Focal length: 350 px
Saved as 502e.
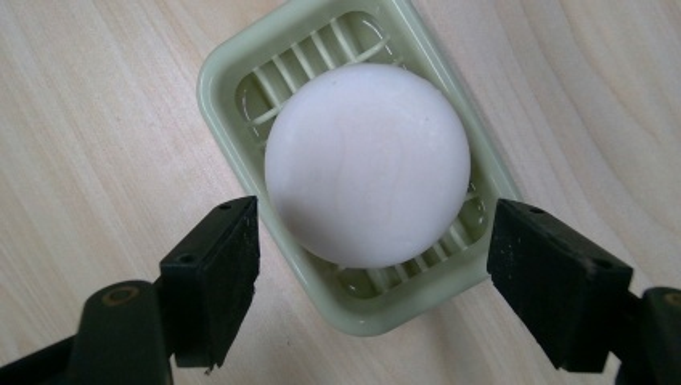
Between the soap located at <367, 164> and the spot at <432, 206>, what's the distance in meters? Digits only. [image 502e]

0.023

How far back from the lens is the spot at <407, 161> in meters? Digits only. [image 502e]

0.103

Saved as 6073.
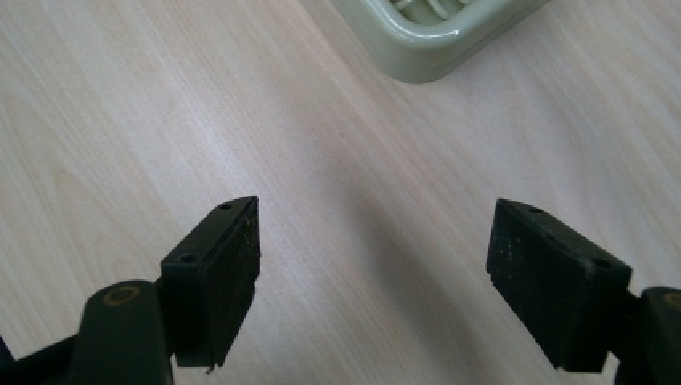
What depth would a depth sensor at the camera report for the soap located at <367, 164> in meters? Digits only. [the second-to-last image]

0.104

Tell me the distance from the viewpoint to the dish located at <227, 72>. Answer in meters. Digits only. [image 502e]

0.127

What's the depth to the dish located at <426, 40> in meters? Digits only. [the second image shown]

0.110

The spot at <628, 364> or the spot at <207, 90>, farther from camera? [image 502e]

spot at <207, 90>

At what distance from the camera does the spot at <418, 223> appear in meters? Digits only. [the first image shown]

0.105

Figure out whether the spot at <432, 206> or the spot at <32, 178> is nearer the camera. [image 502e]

spot at <432, 206>

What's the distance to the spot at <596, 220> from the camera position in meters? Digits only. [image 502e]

0.153

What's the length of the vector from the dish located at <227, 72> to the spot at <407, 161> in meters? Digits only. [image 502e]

0.074

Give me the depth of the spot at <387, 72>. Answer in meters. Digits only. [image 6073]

0.143

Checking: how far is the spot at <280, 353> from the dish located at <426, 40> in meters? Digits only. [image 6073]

0.137

